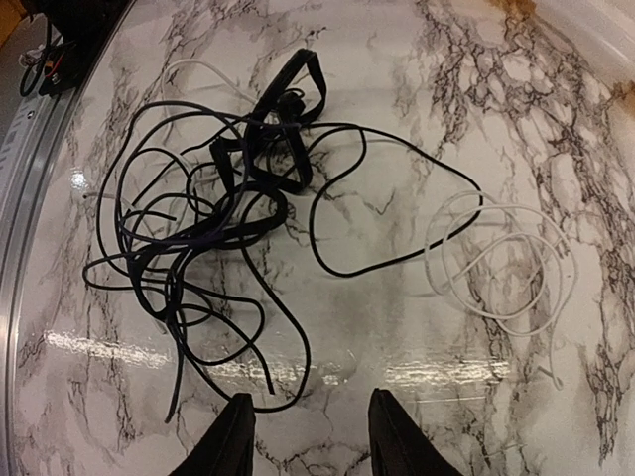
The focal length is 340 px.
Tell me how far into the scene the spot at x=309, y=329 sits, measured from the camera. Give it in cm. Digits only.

15.9

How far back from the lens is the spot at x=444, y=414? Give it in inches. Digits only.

5.4

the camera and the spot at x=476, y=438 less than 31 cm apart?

yep

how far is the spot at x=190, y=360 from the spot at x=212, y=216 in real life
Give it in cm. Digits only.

7.3

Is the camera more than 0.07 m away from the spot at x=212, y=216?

yep

